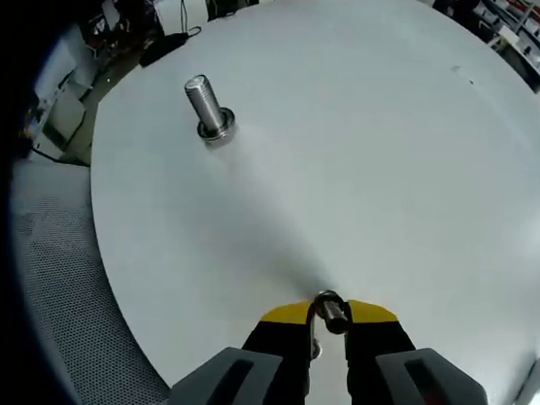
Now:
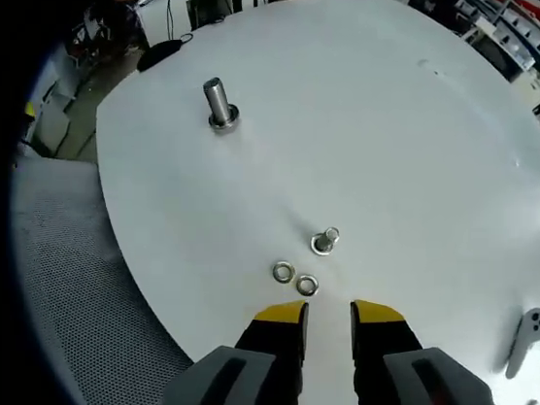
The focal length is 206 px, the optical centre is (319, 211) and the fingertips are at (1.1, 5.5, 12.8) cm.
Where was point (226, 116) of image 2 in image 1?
[218, 122]
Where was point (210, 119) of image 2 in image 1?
[199, 128]
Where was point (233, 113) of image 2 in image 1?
[227, 118]
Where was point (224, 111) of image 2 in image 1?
[215, 116]
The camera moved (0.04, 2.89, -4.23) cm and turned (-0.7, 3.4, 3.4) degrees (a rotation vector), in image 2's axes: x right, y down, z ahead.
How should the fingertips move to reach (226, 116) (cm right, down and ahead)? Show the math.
Same point in image 1: (218, 122)
Lens distortion: significant, but it mostly cancels in the depth
Corrected for the turn = (218, 122) rotated by (0.7, -3.4, -3.4) degrees = (196, 123)
Parallax in x = 196 - 226 = -30 px
Pixels from centre = 196 - 319 = -123 px
Depth = (focal length * move right - pixels from centre * move ahead) / parallax = (206 * 0.04 - (-123) * (-4.23)) / (-30) = (8.24 - 520.29) / (-30) = -512.05 / (-30) = 17.1 cm
Right of the camera: about -9.1 cm
Down from the camera: about -9.4 cm
Offset = (right, down, depth) - fingertips = (-9.1, -9.4, 17.1) - (1.1, 5.5, 12.8) = (-10.2, -14.9, 4.3) cm
Would the fingertips close on that exact spot? no
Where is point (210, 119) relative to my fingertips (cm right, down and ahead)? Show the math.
Same point in image 1: (199, 128)
Lens distortion: significant, but it mostly cancels in the depth
Corrected for the turn = (199, 128) rotated by (0.7, -3.4, -3.4) degrees = (176, 130)
Parallax in x = 176 - 210 = -34 px
Pixels from centre = 176 - 319 = -143 px
Depth = (focal length * move right - pixels from centre * move ahead) / parallax = (206 * 0.04 - (-143) * (-4.23)) / (-34) = (8.24 - 604.89) / (-34) = -596.65 / (-34) = 17.5 cm
Right of the camera: about -11.3 cm
Down from the camera: about -9.4 cm
Offset = (right, down, depth) - fingertips = (-11.3, -9.4, 17.5) - (1.1, 5.5, 12.8) = (-12.4, -14.9, 4.7) cm
Would the fingertips close on that exact spot? no
